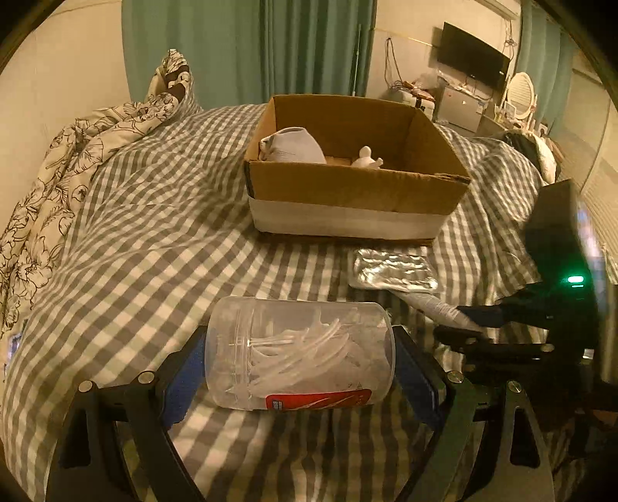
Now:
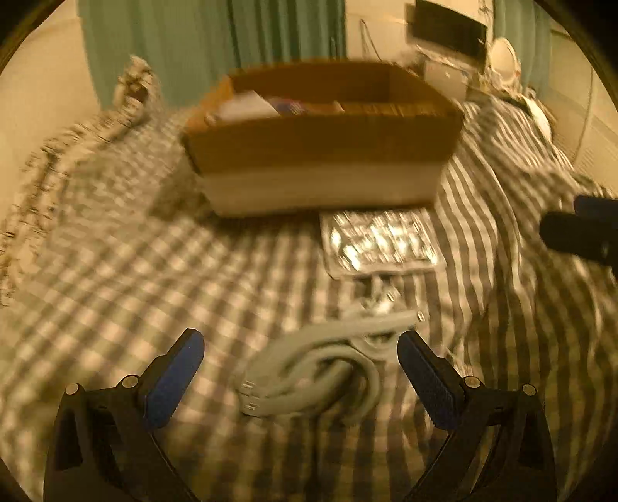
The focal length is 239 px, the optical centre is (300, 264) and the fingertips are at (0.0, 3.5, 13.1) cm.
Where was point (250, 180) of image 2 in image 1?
[295, 209]
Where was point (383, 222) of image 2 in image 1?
[394, 253]
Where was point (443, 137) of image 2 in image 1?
[450, 196]
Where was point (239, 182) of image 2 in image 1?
[285, 208]
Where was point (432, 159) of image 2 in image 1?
[438, 212]
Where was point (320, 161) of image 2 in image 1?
[353, 203]
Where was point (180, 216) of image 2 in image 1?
[225, 226]
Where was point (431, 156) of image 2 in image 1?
[437, 209]
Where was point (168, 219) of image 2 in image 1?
[215, 228]
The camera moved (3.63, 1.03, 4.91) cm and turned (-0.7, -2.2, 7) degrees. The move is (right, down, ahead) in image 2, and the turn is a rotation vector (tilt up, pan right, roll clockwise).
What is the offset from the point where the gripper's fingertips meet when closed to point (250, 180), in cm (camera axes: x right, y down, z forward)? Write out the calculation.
In image 1: (295, 209)
Lens distortion: too large to triangulate
Depth ≈ 17.3 cm
Right of the camera ≈ -3.8 cm
Down from the camera ≈ -6.4 cm
From the fingertips = (right, down, depth) - fingertips = (-3.8, -6.4, 17.3) - (0.0, 3.5, 13.1) = (-3.8, -9.9, 4.2) cm
If I closed now, would that point be between the fingertips? no
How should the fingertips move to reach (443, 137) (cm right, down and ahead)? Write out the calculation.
In image 1: (450, 196)
Lens distortion: too large to triangulate
Depth ≈ 14.0 cm
Right of the camera ≈ 11.1 cm
Down from the camera ≈ -9.8 cm
From the fingertips = (right, down, depth) - fingertips = (11.1, -9.8, 14.0) - (0.0, 3.5, 13.1) = (11.1, -13.3, 0.9) cm
If I closed now, would that point be between the fingertips? no
